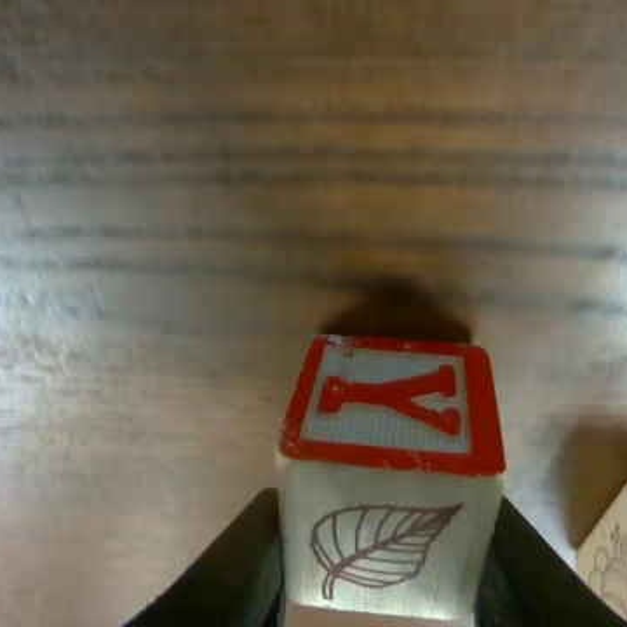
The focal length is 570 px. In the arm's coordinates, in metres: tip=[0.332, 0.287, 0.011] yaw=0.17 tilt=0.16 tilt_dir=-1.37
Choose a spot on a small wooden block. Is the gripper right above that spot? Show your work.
Small wooden block: at (387, 471)
Going straight down, the gripper lands at: (376, 518)
Offset right in the picture: about 0.001 m
Offset up in the picture: about 0.025 m
Picture right, in the arm's axes = (cos(yaw), sin(yaw)) = (cos(0.17), sin(0.17)) = (0.986, 0.169)
Picture up, in the arm's axes = (-sin(yaw), cos(yaw)) = (-0.169, 0.986)
Move = offset right * picture right + offset up * picture up = 0.001 * (0.986, 0.169) + 0.025 * (-0.169, 0.986) = (-0.003, 0.025) m
Goal = tip + move = (0.332, 0.287) + (-0.003, 0.025) = (0.329, 0.312) m
Length of the move = sqrt((-0.003)^2 + 0.025^2) = 0.025 m
Lined up (within 0.02 m)? 0.025 >= 0.02, so no
